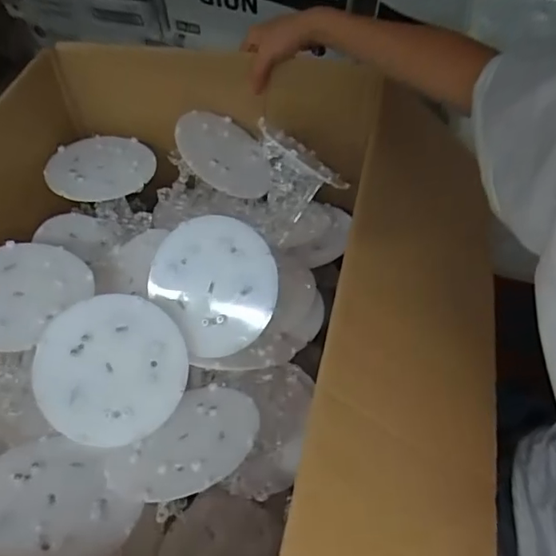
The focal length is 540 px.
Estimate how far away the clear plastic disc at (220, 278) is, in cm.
49.8
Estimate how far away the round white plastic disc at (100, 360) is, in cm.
47.4
